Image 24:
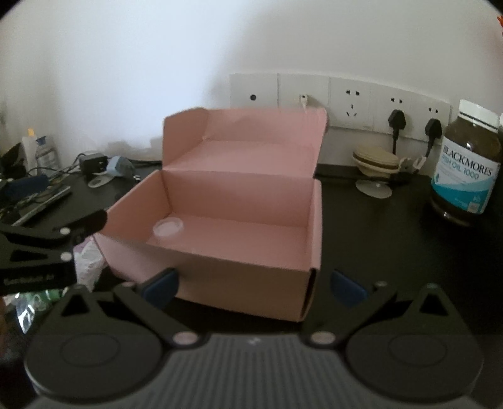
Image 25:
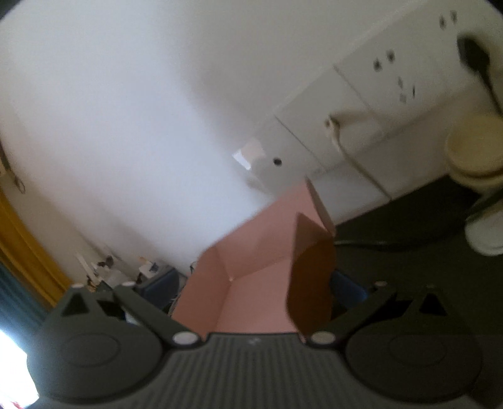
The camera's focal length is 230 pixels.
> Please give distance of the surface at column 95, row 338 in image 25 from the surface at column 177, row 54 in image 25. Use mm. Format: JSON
{"value_mm": 276}
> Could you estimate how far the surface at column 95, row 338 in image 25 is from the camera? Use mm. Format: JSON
{"value_mm": 49}
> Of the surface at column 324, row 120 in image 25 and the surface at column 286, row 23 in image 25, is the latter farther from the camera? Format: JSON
{"value": false}
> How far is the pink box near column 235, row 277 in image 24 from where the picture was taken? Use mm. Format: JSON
{"value_mm": 126}
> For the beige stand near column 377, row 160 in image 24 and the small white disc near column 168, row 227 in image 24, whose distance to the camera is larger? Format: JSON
{"value": "beige stand"}
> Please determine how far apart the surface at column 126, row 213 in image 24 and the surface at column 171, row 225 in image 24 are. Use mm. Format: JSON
{"value_mm": 50}
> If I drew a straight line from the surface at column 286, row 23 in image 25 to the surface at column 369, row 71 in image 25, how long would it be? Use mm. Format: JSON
{"value_mm": 86}
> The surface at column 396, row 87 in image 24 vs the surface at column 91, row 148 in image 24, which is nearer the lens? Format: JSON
{"value": "surface at column 396, row 87 in image 24"}
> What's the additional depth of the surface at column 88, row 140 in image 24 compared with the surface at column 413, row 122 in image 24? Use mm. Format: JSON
{"value_mm": 133}
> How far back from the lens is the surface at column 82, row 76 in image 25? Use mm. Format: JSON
{"value_mm": 266}
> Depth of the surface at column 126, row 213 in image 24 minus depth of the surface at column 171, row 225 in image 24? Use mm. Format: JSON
{"value_mm": -36}
